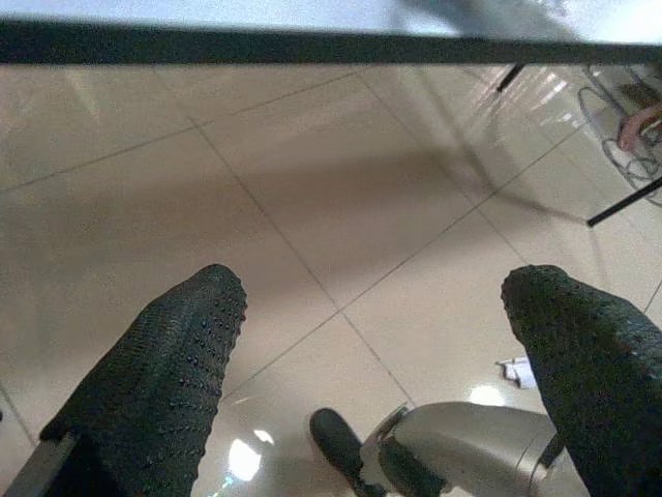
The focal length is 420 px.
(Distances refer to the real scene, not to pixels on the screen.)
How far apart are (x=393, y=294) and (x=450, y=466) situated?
0.557 metres

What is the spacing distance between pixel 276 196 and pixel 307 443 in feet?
1.645

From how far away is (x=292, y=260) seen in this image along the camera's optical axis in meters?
0.876

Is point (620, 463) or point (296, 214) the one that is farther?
point (296, 214)

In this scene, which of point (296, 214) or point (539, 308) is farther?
point (296, 214)

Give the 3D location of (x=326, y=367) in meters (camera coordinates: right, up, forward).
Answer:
(-0.018, -0.225, 0.812)

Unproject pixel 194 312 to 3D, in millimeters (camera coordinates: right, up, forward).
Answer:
(-26, -11, 77)

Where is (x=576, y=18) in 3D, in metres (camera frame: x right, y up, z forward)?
(0.127, 0.122, 0.219)

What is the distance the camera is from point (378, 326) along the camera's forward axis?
88.7cm

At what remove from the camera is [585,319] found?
75mm

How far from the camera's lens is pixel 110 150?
2.774 feet

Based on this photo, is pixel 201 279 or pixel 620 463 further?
pixel 201 279

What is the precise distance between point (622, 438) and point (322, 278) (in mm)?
826

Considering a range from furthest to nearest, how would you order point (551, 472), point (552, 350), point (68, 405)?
point (551, 472)
point (552, 350)
point (68, 405)

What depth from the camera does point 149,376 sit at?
6.2 cm

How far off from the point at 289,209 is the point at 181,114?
31.7cm

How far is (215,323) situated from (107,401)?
0.027 meters

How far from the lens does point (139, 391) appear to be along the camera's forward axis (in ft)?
0.197

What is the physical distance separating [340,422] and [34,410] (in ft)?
1.552

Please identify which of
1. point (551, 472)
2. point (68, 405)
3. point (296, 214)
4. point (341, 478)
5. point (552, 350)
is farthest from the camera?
point (296, 214)

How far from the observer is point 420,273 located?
98.1 cm

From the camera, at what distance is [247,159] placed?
3.058ft

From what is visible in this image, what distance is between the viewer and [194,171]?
0.879m
